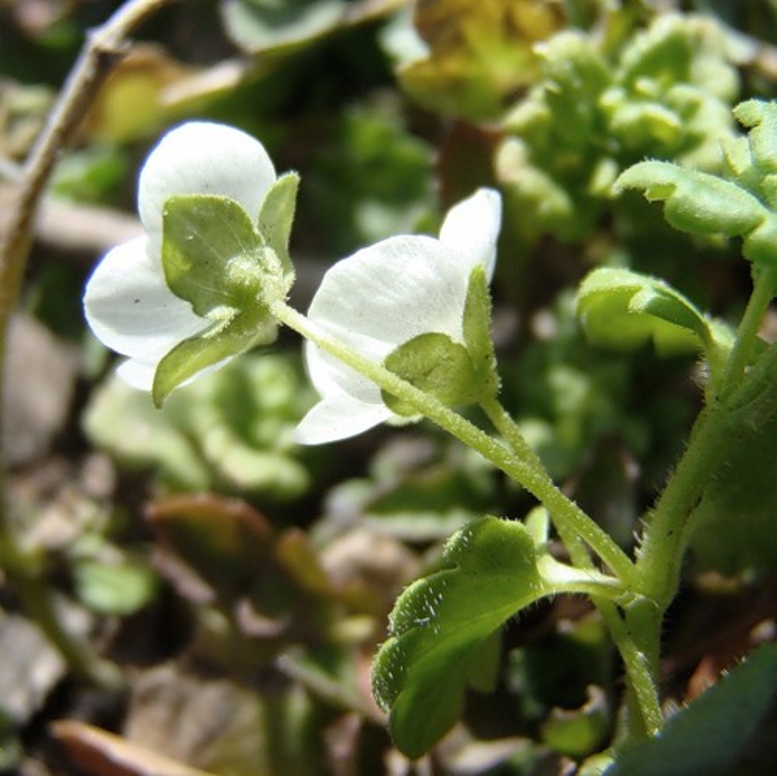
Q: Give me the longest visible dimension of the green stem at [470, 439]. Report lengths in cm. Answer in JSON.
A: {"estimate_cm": 1.3}
